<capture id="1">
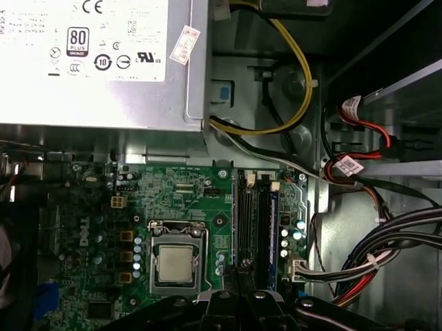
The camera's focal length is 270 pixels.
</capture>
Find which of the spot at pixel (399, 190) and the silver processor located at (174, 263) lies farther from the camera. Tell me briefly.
The more distant is the silver processor located at (174, 263).
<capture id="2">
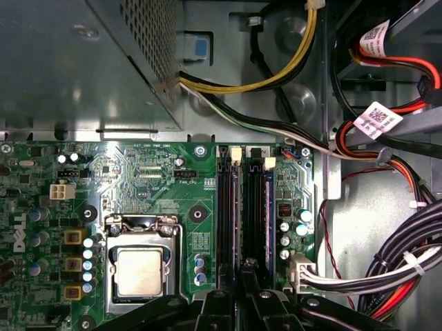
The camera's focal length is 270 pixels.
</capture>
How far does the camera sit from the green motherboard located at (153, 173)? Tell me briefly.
The depth is 189 mm.
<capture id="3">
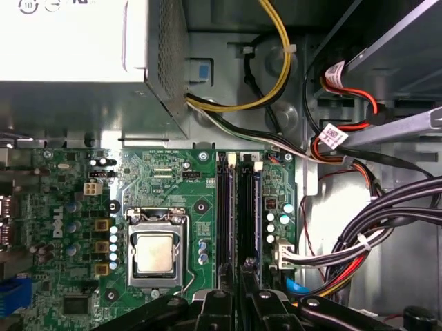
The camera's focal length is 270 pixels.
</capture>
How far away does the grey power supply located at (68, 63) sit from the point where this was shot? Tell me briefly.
That's 93 mm.
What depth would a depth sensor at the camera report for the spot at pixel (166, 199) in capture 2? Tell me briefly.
It's roughly 188 mm from the lens.
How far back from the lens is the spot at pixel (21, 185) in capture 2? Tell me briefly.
Depth: 186 mm.
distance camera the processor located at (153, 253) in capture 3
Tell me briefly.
Roughly 226 mm.
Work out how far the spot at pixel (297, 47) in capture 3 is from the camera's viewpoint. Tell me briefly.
247 mm from the camera.
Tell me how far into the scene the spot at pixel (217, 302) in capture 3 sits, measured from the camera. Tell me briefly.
Looks like 99 mm.
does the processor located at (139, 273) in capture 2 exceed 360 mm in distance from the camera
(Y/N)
N
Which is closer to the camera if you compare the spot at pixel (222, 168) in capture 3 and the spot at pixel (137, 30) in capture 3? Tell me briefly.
Should be the spot at pixel (137, 30) in capture 3.
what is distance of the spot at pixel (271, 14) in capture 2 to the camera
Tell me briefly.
About 204 mm.
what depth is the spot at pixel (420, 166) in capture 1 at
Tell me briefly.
Its depth is about 131 mm.
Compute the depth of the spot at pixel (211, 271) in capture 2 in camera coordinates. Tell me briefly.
Roughly 185 mm from the viewpoint.
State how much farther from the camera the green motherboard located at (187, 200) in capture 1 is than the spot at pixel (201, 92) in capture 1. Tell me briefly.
Approximately 140 mm.
